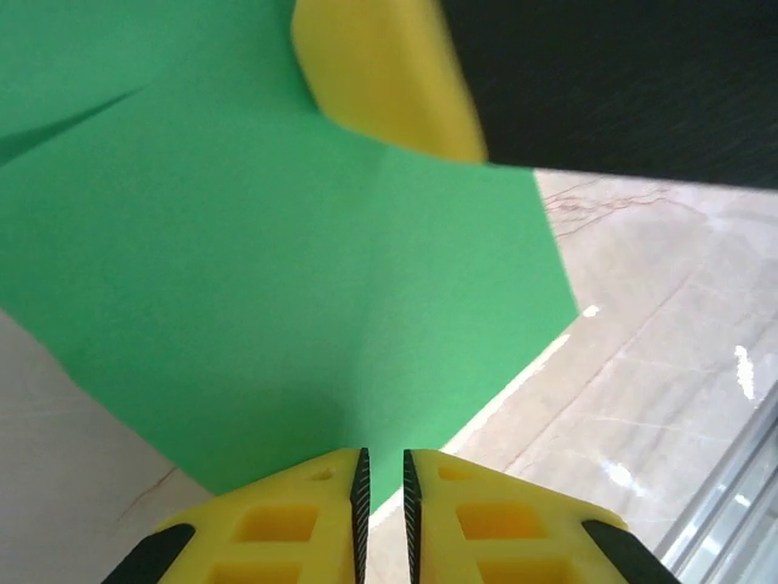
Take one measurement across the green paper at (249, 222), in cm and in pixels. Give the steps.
Actual size ≈ 9.4 cm
Endpoints: (127, 97), (455, 432)
Size in pixels = √((455 - 127)² + (432 - 97)²) = 469 px
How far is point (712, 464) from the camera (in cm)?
19.3
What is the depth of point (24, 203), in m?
0.065
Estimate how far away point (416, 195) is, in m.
0.097
